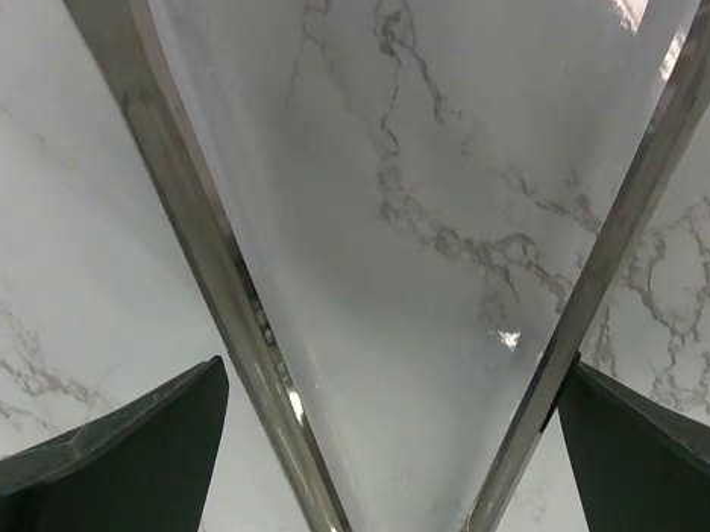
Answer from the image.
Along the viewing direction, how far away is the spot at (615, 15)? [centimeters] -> The spot at (615, 15) lies at roughly 11.7 centimeters from the camera.
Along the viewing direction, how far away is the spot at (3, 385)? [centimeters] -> The spot at (3, 385) lies at roughly 19.5 centimeters from the camera.
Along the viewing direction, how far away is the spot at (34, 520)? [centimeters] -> The spot at (34, 520) lies at roughly 7.3 centimeters from the camera.
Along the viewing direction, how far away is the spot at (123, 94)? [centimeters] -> The spot at (123, 94) lies at roughly 14.6 centimeters from the camera.
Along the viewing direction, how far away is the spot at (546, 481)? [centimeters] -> The spot at (546, 481) lies at roughly 16.6 centimeters from the camera.
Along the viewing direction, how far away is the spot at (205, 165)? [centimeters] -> The spot at (205, 165) lies at roughly 14.9 centimeters from the camera.
